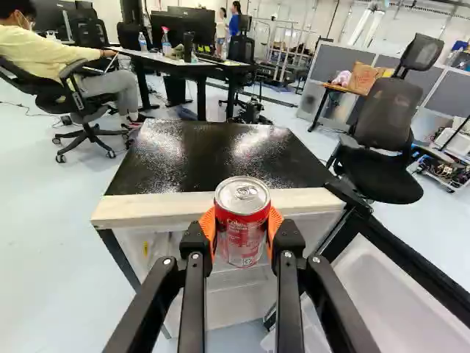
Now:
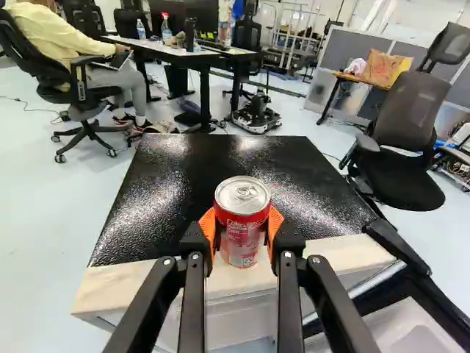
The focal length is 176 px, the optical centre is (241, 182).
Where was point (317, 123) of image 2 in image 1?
[308, 130]
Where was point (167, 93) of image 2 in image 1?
[166, 102]
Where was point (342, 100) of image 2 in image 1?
[331, 109]
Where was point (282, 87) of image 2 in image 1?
[275, 97]
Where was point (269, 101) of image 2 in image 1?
[262, 108]
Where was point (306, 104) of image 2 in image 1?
[298, 113]
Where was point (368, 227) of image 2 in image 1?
[326, 183]
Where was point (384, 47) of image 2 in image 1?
[368, 60]
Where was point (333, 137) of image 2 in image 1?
[323, 143]
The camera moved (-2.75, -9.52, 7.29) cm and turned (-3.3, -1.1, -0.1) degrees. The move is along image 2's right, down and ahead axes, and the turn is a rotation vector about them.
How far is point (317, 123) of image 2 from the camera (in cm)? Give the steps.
In image 1: (308, 130)
Lens distortion: small
Corrected for the turn = (308, 130) rotated by (3.3, 1.1, 0.1) degrees = (313, 118)
Parallax in y = 118 - 123 = -5 px, too small to triangulate
Depth: about 282.7 cm
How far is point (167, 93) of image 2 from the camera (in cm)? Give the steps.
In image 1: (166, 102)
Lens distortion: small
Corrected for the turn = (166, 102) rotated by (3.3, 1.1, 0.1) degrees = (168, 90)
Parallax in y = 90 - 93 = -3 px, too small to triangulate
Depth: about 307.0 cm
